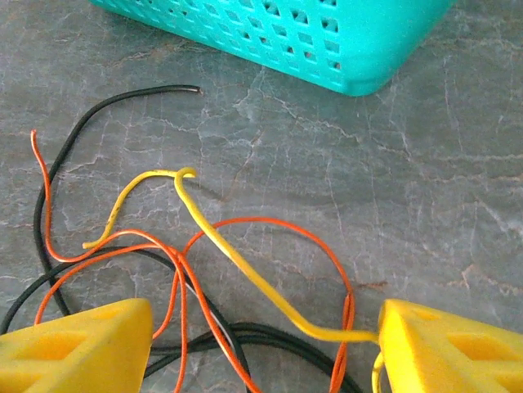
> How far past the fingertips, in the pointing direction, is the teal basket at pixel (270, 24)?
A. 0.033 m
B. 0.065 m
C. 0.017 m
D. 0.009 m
B
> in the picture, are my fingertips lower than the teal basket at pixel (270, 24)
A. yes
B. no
A
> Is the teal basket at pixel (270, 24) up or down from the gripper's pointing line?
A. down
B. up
B
